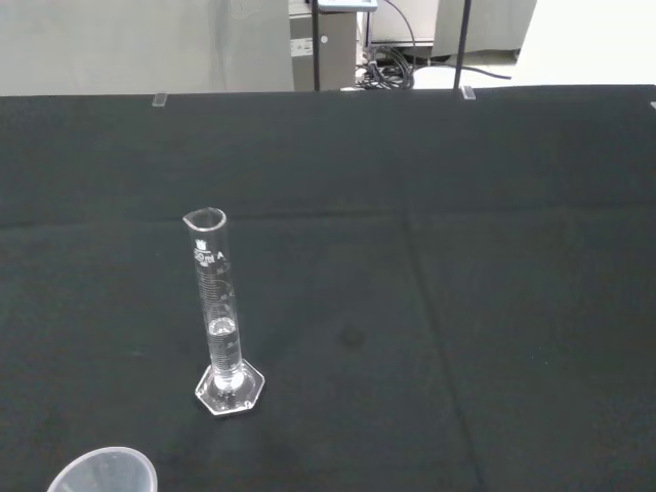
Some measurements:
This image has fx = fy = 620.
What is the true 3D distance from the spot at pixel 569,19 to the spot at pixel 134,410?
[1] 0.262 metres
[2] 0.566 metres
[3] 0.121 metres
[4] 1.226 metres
4

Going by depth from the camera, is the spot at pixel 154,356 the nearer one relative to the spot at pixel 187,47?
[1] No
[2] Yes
2

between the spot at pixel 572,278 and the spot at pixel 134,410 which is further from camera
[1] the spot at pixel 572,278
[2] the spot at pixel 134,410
1

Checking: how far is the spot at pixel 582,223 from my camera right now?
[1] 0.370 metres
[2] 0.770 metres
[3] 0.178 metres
2

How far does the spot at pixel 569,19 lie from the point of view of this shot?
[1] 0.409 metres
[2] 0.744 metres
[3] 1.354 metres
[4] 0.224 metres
3

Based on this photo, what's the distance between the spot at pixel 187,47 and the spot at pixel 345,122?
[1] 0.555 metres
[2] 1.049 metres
2

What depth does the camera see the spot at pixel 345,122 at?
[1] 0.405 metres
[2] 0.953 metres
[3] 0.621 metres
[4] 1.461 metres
2

